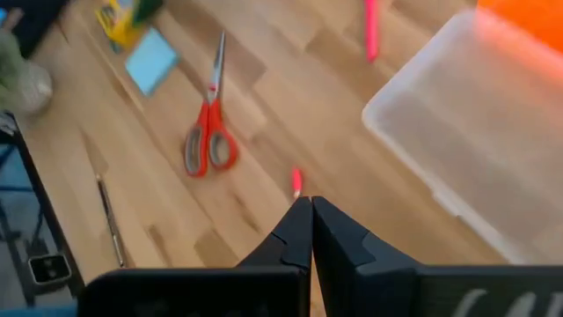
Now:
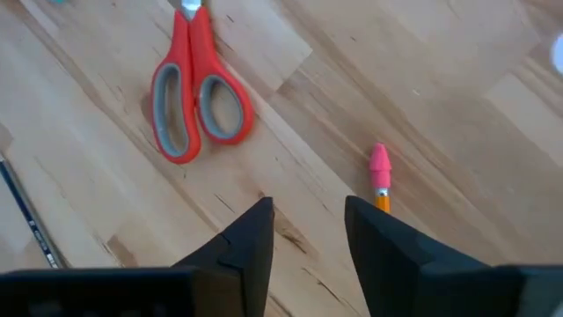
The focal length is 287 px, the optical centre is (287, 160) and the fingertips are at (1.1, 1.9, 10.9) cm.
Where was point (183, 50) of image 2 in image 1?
[204, 119]
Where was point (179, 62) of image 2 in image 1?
[202, 125]
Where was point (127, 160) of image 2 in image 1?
[168, 179]
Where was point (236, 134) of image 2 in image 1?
[226, 163]
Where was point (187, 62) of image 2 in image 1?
[206, 126]
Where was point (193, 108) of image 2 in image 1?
[206, 149]
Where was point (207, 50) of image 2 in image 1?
[216, 119]
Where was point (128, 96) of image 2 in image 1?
[173, 143]
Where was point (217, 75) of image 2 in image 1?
[219, 132]
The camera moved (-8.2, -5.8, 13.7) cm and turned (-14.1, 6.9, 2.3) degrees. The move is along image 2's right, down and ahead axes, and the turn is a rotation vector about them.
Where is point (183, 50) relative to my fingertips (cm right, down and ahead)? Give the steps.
Same point in image 1: (204, 119)
Lens distortion: small
With the camera's turn undone = (204, 119) rotated by (14.1, -6.9, -2.3) degrees = (154, 43)
Disparity in x = 154 - 183 = -29 px
Pixels from centre = 154 - 287 = -133 px
Depth = (focal length · move right - pixels from centre · move ahead) / disparity = (287 · (-8.2) - (-133) · 13.7) / (-29) = (-2353.4 - (-1822.1)) / (-29) = -531.3 / (-29) = 18.3 cm
Right of the camera = (x - centre x) · depth / focal length = (183 - 287) · 18.3 / 287 = -6.6 cm
Down from the camera = (y - centre y) · depth / focal length = (50 - 160) · 18.3 / 287 = -7.0 cm
From the fingertips = (right, down, depth) - fingertips = (-6.6, -7.0, 18.3) - (1.1, 1.9, 10.9) = (-7.7, -8.9, 7.4) cm
Would closing now pinch that exact spot? no
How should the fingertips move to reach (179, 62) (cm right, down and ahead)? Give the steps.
Same point in image 1: (202, 125)
Lens distortion: small
With the camera's turn undone = (202, 125) rotated by (14.1, -6.9, -2.3) degrees = (153, 51)
Disparity in x = 153 - 179 = -26 px
Pixels from centre = 153 - 287 = -134 px
Depth = (focal length · move right - pixels from centre · move ahead) / disparity = (287 · (-8.2) - (-134) · 13.7) / (-26) = (-2353.4 - (-1835.8)) / (-26) = -517.6 / (-26) = 19.9 cm
Right of the camera = (x - centre x) · depth / focal length = (179 - 287) · 19.9 / 287 = -7.5 cm
Down from the camera = (y - centre y) · depth / focal length = (62 - 160) · 19.9 / 287 = -6.8 cm
From the fingertips = (right, down, depth) - fingertips = (-7.5, -6.8, 19.9) - (1.1, 1.9, 10.9) = (-8.6, -8.7, 9.0) cm
Would closing now pinch that exact spot? no
